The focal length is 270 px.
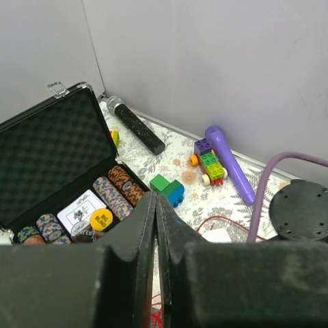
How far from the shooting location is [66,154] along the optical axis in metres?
0.577

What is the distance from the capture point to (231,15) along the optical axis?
1.623ft

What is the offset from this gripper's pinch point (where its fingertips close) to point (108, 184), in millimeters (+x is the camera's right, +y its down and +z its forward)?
(-123, 28, 462)

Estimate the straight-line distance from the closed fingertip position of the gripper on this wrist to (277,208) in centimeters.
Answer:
14.4

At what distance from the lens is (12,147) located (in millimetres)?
488

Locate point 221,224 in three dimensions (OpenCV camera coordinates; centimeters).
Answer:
(13.0, 13.6, 60.5)

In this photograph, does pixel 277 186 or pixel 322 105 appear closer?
pixel 322 105

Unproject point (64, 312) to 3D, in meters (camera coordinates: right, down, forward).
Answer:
(-0.011, 0.016, 0.028)

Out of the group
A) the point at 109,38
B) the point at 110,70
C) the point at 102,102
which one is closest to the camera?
the point at 109,38

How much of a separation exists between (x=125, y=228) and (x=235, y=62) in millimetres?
547

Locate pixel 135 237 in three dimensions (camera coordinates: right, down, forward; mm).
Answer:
(-9, 23, 84)

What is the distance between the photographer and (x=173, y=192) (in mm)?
614

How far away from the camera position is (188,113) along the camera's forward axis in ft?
2.436

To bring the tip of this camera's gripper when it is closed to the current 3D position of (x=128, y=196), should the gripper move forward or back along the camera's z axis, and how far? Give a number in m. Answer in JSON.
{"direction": "forward", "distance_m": 0.451}

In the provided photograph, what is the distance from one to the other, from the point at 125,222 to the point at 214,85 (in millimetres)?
585

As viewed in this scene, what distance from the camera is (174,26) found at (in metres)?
0.568

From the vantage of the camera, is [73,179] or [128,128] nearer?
[73,179]

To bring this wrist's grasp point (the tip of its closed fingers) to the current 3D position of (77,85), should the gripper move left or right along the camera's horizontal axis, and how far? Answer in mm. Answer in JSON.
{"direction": "left", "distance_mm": 164}

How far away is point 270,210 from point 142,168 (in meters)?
0.471

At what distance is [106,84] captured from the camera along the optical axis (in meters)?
0.827

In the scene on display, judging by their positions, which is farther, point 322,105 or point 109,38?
point 109,38

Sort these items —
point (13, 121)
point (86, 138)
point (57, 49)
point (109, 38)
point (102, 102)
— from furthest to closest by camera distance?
point (102, 102), point (109, 38), point (57, 49), point (86, 138), point (13, 121)

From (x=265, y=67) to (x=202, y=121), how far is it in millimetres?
238

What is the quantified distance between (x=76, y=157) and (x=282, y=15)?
0.483m

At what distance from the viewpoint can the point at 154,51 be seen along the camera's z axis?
0.642 m

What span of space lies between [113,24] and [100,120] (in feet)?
0.816

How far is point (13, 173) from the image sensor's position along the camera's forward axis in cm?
51.8
